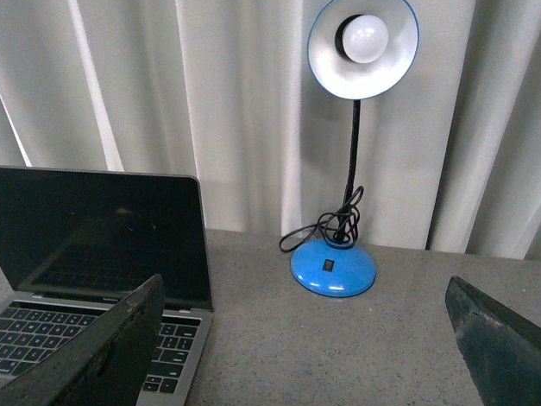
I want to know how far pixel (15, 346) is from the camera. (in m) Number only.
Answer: 0.418
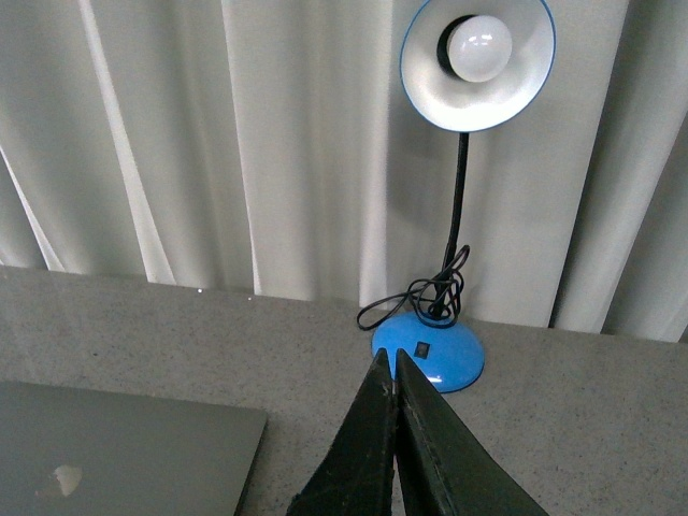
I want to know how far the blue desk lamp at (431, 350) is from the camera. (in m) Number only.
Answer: 0.499
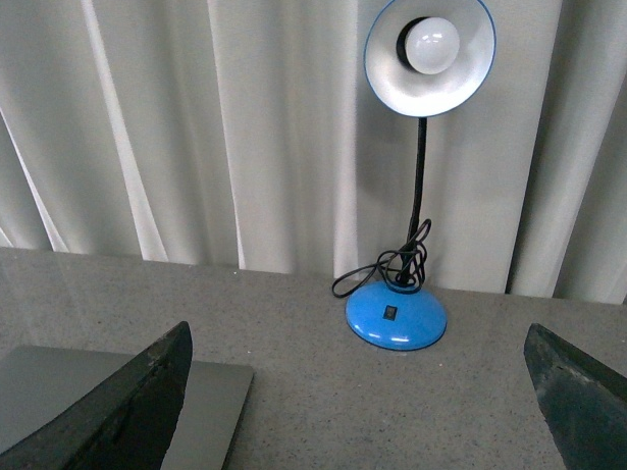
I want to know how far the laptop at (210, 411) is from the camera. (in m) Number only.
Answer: 0.416
